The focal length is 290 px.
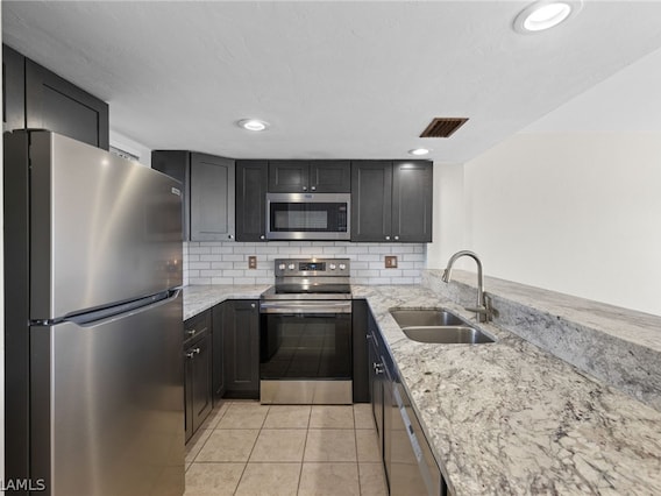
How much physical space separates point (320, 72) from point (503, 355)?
1.45 meters

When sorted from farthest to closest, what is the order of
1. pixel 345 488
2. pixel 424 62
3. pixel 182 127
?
pixel 182 127 → pixel 345 488 → pixel 424 62

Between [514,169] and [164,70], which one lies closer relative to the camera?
[164,70]

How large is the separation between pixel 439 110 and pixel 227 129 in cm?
140

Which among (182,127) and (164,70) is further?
(182,127)

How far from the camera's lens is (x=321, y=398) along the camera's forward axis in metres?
2.50

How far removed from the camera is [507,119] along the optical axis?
1.81 meters

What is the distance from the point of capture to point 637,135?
2.98 m

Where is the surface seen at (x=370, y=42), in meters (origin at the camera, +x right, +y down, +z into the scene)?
(0.15, -0.77, 1.09)

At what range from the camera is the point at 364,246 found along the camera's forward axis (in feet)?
10.0

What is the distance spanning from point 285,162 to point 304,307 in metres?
1.38

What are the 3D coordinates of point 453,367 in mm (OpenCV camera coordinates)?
(455, 441, 1073)

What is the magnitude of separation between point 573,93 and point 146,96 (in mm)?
2209

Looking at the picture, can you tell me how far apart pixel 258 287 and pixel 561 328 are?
96.4 inches

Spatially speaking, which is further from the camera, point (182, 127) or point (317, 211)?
point (317, 211)

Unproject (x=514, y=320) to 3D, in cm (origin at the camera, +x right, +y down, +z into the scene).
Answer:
(94, 37, 146)

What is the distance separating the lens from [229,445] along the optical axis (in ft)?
6.63

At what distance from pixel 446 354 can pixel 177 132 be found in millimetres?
2237

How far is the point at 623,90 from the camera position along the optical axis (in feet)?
6.72

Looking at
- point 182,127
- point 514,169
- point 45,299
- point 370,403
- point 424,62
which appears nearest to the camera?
point 45,299

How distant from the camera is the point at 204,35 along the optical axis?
1072 millimetres

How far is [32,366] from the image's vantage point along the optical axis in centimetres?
83

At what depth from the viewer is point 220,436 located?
212 cm
